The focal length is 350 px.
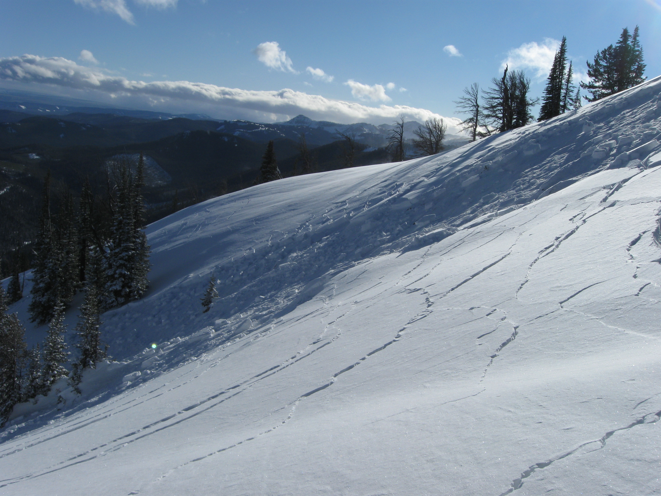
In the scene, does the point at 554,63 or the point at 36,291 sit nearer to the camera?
the point at 36,291

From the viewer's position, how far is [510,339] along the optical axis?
455 cm

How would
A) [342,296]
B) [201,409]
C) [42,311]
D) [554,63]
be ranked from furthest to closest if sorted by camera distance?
[554,63] > [42,311] > [342,296] > [201,409]

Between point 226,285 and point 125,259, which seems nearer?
point 226,285

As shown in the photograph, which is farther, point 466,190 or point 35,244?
point 35,244

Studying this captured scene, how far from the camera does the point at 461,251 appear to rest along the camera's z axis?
378 inches

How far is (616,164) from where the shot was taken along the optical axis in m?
10.4

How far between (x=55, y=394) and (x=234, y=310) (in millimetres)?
6653

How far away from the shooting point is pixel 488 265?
746cm

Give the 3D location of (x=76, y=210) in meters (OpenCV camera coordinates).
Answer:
(-23.25, -3.47, 32.16)

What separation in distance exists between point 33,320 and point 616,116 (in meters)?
34.5

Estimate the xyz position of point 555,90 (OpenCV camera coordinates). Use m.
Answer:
(23.60, -16.50, 36.84)

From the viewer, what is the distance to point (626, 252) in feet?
17.5

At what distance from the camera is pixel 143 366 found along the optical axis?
1188cm

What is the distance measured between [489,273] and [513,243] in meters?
1.82

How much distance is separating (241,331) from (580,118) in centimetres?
1637

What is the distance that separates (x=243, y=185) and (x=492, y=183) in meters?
56.7

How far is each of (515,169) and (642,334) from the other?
1195 centimetres

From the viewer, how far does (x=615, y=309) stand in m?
4.22

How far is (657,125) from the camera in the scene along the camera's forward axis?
1139 cm

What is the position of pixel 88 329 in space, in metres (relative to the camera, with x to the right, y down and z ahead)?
(-9.21, 3.11, 13.38)

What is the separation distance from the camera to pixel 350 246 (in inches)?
562

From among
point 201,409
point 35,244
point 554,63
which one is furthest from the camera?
point 554,63
